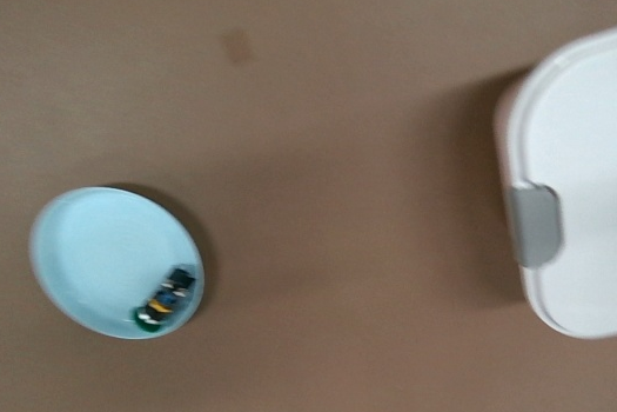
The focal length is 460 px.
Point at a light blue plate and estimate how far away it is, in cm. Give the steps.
Location: (107, 245)
Edges: (36, 222), (198, 303)
Span in pixels = sqrt((198 - 36)^2 + (303 - 222)^2) = 181 px
Actual span ≈ 19.1 cm
Depth = focal length * actual span / span in pixels = 460 * 19.1 / 181 = 48.5 cm
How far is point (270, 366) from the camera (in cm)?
58.1
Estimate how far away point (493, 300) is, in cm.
54.2
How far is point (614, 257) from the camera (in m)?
0.353
